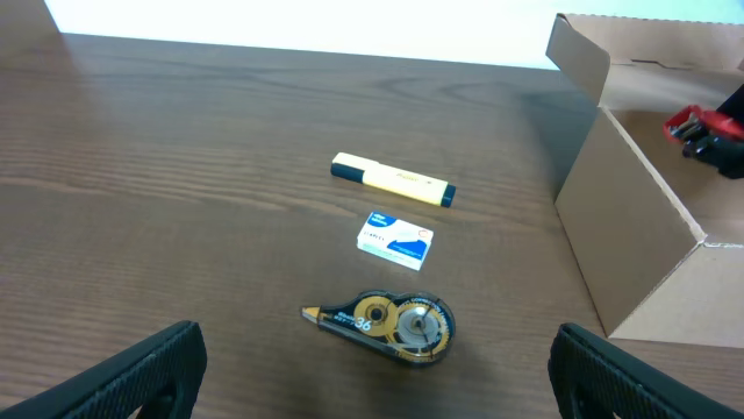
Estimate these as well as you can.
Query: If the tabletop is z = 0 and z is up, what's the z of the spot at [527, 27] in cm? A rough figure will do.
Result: 6 centimetres
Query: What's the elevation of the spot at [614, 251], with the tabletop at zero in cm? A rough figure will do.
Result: 4 centimetres
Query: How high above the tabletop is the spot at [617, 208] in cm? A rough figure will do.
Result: 6 centimetres
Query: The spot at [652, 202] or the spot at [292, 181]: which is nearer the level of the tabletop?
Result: the spot at [292, 181]
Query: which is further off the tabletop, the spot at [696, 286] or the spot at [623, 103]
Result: the spot at [623, 103]
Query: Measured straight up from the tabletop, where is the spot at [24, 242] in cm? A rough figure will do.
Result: 0 centimetres
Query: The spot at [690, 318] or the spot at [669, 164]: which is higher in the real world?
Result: the spot at [669, 164]
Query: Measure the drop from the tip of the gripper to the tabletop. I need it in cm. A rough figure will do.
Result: 14 centimetres
